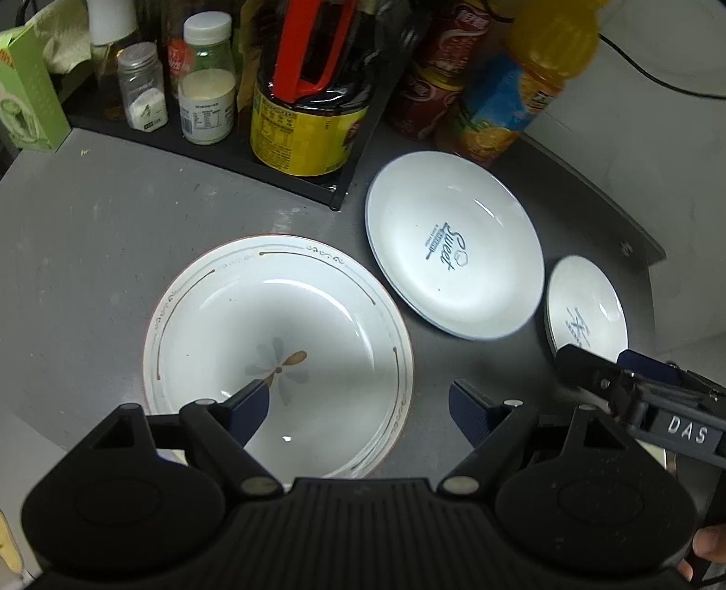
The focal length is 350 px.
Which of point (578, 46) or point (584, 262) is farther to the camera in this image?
point (584, 262)

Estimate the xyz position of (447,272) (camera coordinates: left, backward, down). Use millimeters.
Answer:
(-82, -327, -22)

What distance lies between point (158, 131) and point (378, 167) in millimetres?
239

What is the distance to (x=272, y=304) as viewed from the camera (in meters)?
0.263

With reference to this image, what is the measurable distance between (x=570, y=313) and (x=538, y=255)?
0.096 m

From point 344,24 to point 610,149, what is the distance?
39.2 centimetres

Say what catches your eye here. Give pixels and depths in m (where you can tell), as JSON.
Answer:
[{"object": "black rack", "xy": [232, 157], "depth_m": 0.277}, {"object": "soy sauce jug", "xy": [313, 96], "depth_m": 0.216}, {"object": "deep floral plate", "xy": [278, 332], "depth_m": 0.261}, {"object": "green box", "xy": [21, 91]}, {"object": "smaller plate", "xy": [589, 309], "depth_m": 0.377}]

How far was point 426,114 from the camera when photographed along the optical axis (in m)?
0.340

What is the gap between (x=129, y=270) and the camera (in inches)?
9.57

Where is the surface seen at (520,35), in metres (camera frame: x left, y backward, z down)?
(-0.140, -0.221, -0.233)

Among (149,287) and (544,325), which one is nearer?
(149,287)

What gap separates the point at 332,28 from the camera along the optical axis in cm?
17.7

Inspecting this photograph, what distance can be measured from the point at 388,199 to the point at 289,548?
299 millimetres

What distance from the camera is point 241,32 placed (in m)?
0.203

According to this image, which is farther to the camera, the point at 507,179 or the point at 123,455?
the point at 507,179

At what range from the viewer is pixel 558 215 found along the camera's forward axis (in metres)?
0.425

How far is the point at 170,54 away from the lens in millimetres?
229

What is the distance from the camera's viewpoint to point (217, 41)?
19.6 cm
